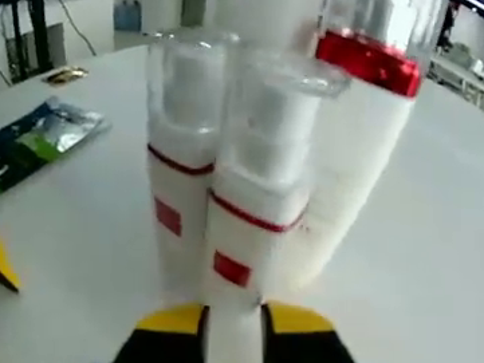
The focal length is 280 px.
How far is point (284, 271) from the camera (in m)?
0.139
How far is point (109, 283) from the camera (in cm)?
13.7
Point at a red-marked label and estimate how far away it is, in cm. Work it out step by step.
Location: (236, 273)
Endpoints: (213, 261), (248, 279)
Size in the image = √((248 - 213)² + (279 - 261)²) = 39 px
Real size ≈ 1.4 cm
Distance = focal length · real size / size in the image = 280 · 1.4 / 39 = 10.1 cm
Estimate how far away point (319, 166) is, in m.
0.098
